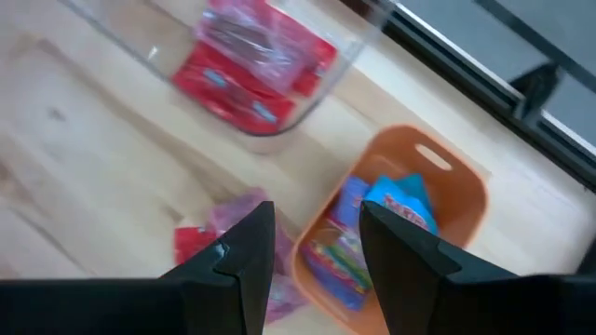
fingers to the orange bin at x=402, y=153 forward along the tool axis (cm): 16
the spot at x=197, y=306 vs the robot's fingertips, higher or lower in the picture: lower
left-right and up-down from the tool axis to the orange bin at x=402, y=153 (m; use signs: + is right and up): 0.08, -0.03
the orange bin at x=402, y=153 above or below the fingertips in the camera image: above
